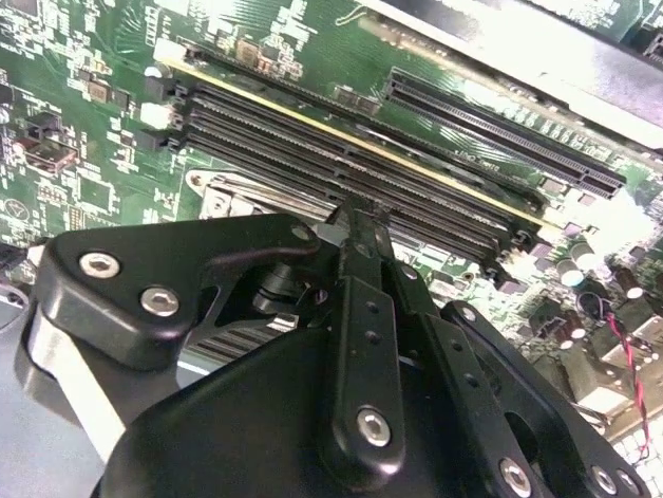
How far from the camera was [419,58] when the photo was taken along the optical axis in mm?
139

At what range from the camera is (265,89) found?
0.148m

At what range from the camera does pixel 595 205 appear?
16.0 cm

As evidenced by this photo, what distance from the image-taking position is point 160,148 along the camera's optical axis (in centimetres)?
15.4

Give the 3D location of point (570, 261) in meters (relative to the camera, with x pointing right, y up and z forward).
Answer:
(0.099, -0.005, 0.173)

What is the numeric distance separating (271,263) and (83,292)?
44 mm

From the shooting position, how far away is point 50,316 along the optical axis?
6.8 centimetres

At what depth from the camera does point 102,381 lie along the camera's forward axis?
0.211 feet

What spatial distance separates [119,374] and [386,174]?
0.394 ft

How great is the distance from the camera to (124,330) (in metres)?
0.064

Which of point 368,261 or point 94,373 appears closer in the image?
point 94,373

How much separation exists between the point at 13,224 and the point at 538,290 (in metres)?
0.257

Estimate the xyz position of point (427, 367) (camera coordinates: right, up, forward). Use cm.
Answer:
(2.0, -2.5, 8.9)

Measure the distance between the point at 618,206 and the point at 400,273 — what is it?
98 millimetres

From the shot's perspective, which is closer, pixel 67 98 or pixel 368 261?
pixel 368 261

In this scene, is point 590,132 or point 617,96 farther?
point 590,132

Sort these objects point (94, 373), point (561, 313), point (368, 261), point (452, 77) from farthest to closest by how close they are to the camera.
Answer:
point (561, 313) → point (452, 77) → point (368, 261) → point (94, 373)

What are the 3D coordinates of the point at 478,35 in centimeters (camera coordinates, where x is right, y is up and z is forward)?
(2.6, 3.7, 7.2)

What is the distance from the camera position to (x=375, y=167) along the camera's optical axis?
0.160 metres

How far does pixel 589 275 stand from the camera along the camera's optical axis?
0.584ft

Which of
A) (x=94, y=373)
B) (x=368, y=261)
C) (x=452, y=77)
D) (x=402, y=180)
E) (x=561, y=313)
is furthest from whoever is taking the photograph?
(x=561, y=313)

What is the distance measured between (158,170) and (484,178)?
0.436 feet
